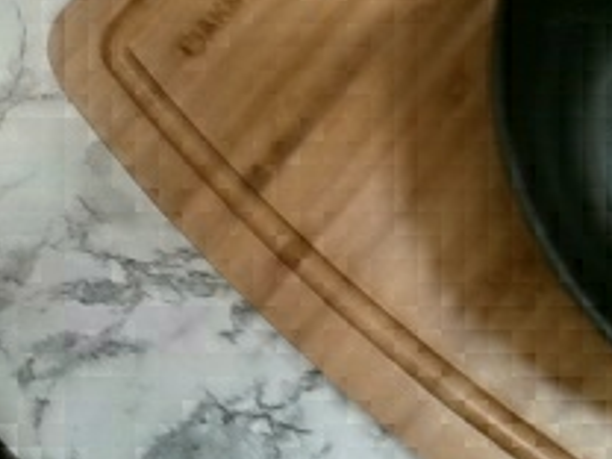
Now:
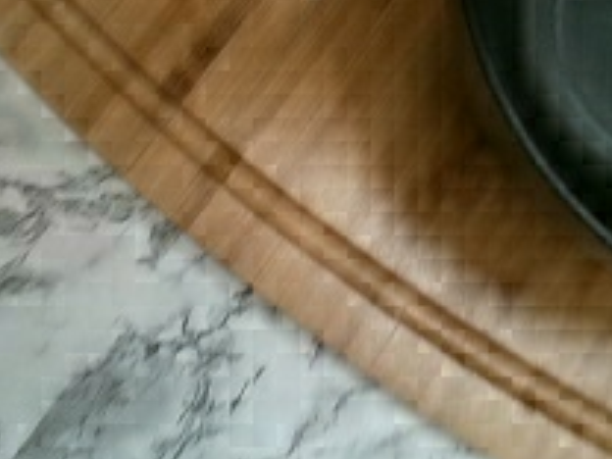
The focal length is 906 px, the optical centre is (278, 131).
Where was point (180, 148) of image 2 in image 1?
[258, 236]
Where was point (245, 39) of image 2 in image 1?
[322, 137]
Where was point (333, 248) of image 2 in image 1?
[402, 341]
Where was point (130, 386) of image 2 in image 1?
[207, 451]
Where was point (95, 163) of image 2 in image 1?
[185, 243]
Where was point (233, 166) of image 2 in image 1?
[305, 255]
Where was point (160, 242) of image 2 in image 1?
[239, 318]
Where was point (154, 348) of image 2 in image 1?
[230, 417]
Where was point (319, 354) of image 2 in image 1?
[382, 437]
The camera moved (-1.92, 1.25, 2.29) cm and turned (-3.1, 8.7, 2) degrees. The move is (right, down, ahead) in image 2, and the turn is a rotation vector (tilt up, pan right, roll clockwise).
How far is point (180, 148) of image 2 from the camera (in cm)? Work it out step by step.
Match in image 1: (258, 236)
Lens distortion: small
Corrected for the turn = (258, 236) rotated by (3.1, -8.7, -2) degrees = (122, 191)
Parallax in x = 122 - 180 = -58 px
Pixels from centre = 122 - 278 = -156 px
Depth = (focal length · move right - pixels from centre · move ahead) / parallax = (906 · (-1.92) - (-156) · 2.29) / (-58) = (-1739.52 - (-357.24)) / (-58) = -1382.28 / (-58) = 23.8 cm
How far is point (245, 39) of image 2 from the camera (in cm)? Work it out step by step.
Match in image 1: (322, 137)
Lens distortion: small
Corrected for the turn = (322, 137) rotated by (3.1, -8.7, -2) degrees = (183, 89)
Parallax in x = 183 - 245 = -62 px
Pixels from centre = 183 - 278 = -95 px
Depth = (focal length · move right - pixels from centre · move ahead) / parallax = (906 · (-1.92) - (-95) · 2.29) / (-62) = (-1739.52 - (-217.55)) / (-62) = -1521.97 / (-62) = 24.5 cm
